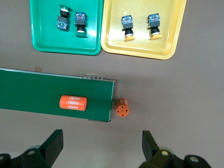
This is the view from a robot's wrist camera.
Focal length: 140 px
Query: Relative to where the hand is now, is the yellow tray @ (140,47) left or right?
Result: Right.
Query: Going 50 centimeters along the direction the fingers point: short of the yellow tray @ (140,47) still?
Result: No.
